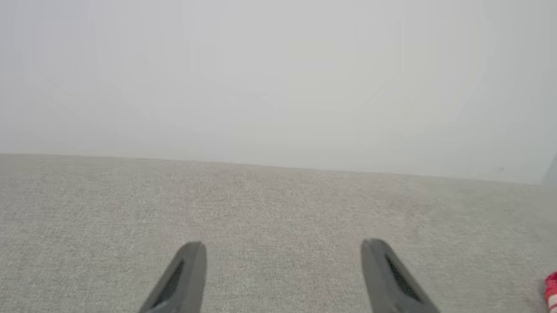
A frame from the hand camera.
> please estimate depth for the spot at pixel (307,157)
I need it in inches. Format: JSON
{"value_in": 25.7}
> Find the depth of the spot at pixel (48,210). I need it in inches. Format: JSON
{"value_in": 13.0}
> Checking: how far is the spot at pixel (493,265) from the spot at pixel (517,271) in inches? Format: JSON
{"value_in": 0.8}
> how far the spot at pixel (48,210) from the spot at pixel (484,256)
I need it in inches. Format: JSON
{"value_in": 14.7}
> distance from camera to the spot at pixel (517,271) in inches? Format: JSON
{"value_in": 12.3}
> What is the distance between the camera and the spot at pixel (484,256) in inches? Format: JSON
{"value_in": 12.9}
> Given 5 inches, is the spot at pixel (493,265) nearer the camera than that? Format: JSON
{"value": false}
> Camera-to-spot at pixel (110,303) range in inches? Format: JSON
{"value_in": 9.5}
